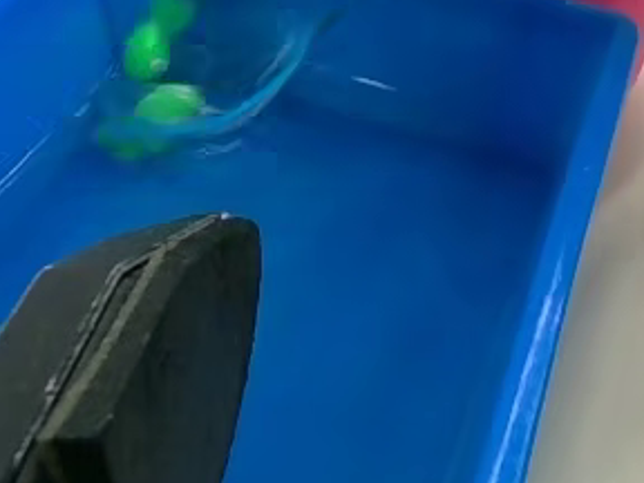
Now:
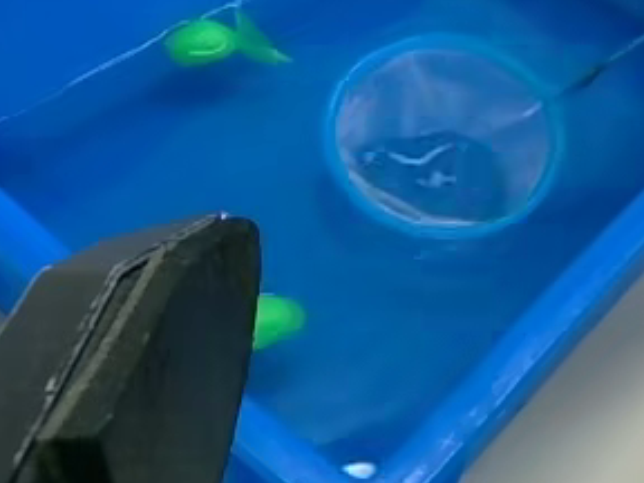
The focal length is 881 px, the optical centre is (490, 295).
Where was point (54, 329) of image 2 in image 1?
on the gripper
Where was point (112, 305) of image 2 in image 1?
on the gripper
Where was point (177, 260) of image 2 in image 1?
on the gripper
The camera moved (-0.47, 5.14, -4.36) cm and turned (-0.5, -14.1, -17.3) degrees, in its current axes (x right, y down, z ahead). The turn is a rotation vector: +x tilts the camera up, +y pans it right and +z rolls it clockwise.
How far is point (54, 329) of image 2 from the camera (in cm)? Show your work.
Match in image 1: it moves with the camera, so can't triangulate
Depth ≈ 6.4 cm
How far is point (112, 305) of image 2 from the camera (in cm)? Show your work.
Match in image 1: it moves with the camera, so can't triangulate
Depth ≈ 6.7 cm
